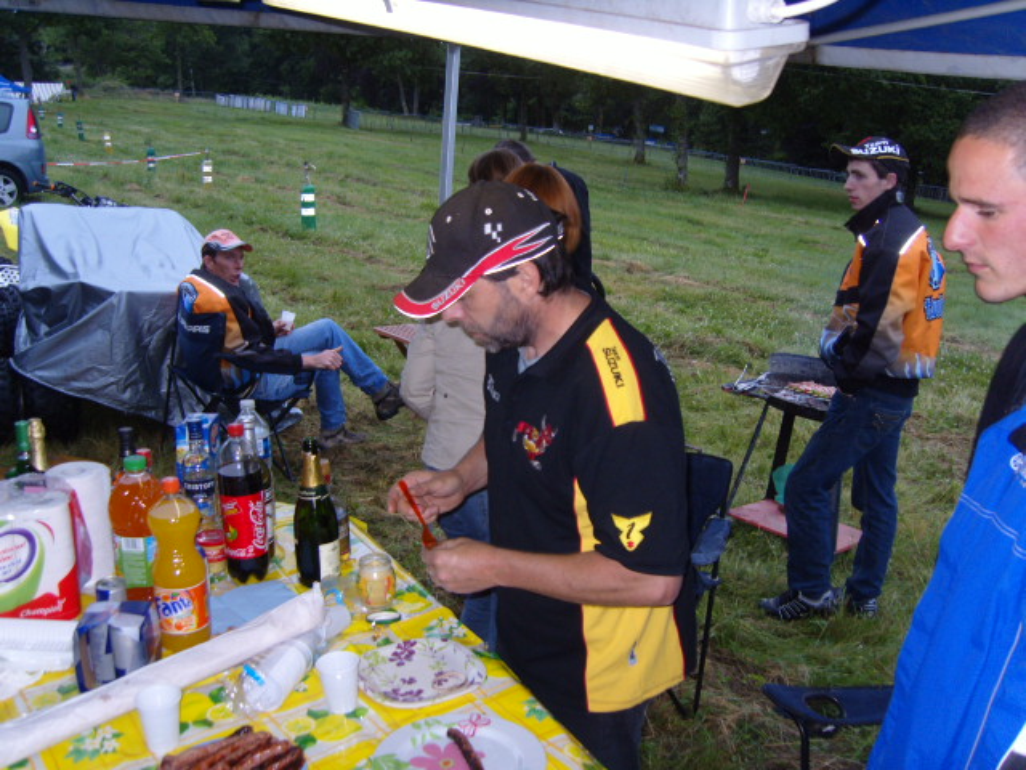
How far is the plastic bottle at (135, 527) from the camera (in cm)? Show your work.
Endpoints: (139, 454), (128, 598)
Actual size: about 26.8 cm
Apparent size = sqrt((139 - 128)^2 + (598 - 454)^2) = 144 px
Focal length: about 1040 px
Distance = focal length * actual size / apparent size = 1040 * 26.8 / 144 = 193.6 cm
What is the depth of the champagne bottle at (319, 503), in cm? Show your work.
Endpoints: (311, 437), (316, 583)
Actual size: about 28.9 cm
Apparent size = sqrt((316 - 311)^2 + (583 - 437)^2) = 146 px
Distance = focal length * actual size / apparent size = 1040 * 28.9 / 146 = 205.9 cm
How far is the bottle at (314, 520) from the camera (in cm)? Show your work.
Endpoints: (312, 437), (319, 583)
Actual size: about 28.8 cm
Apparent size = sqrt((319 - 312)^2 + (583 - 437)^2) = 146 px
Distance = focal length * actual size / apparent size = 1040 * 28.8 / 146 = 205.2 cm
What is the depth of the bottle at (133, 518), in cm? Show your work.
Endpoints: (139, 454), (128, 598)
Actual size: about 26.8 cm
Apparent size = sqrt((139 - 128)^2 + (598 - 454)^2) = 144 px
Distance = focal length * actual size / apparent size = 1040 * 26.8 / 144 = 193.6 cm
